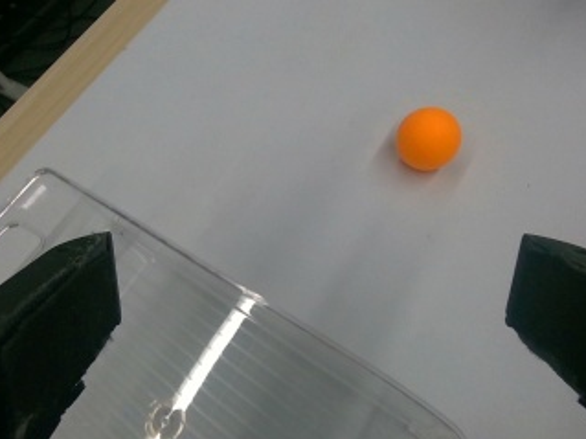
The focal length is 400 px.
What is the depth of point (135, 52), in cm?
38.9
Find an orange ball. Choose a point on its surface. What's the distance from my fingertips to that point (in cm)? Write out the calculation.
Where the fingertips would meet: at (311, 247), depth ≈ 11.4 cm
Orange ball: at (430, 129), depth ≈ 24.7 cm
Ahead = object depth − fingertip depth = 24.7 − 11.4 = 13.3 cm
Right of the fingertips ≈ 8.6 cm
Down from the fingertips ≈ -6.4 cm
Distance = √(ahead² + right² + down²) = √(13.3² + 8.6² + (-6.4)²) = 17.1 cm
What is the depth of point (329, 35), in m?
0.351
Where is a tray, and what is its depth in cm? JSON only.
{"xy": [210, 370], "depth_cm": 24.4}
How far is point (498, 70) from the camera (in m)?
0.302
